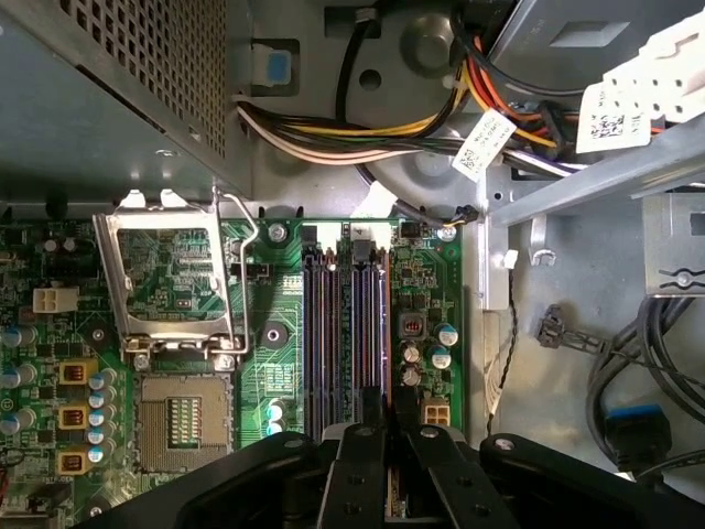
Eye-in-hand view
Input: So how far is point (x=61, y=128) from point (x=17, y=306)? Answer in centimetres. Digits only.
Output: 12.5
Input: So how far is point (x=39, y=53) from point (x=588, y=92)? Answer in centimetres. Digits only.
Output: 10.4
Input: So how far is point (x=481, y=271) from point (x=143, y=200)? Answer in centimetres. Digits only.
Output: 14.1
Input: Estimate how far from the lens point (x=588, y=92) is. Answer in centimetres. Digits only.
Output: 9.4
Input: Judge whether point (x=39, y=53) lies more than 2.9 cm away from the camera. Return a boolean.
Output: true
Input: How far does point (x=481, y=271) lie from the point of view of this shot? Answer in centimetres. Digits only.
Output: 19.3
